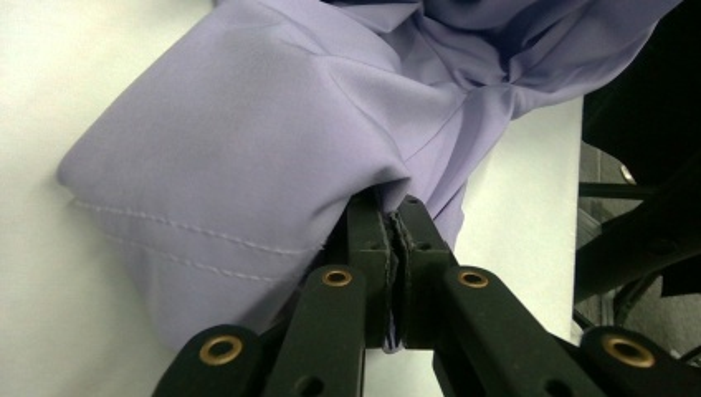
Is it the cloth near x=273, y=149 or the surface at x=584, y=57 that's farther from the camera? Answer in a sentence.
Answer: Of the cloth near x=273, y=149 and the surface at x=584, y=57, the one with the larger depth is the surface at x=584, y=57.
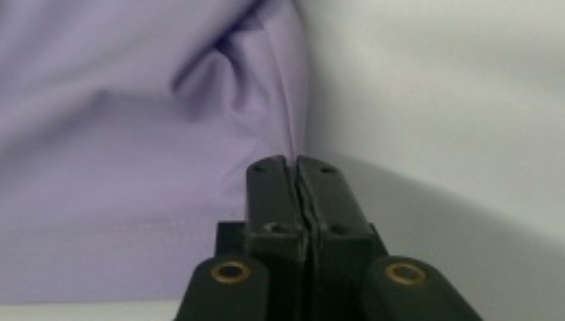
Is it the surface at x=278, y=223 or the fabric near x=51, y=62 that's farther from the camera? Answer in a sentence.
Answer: Of the surface at x=278, y=223 and the fabric near x=51, y=62, the one with the larger depth is the fabric near x=51, y=62.
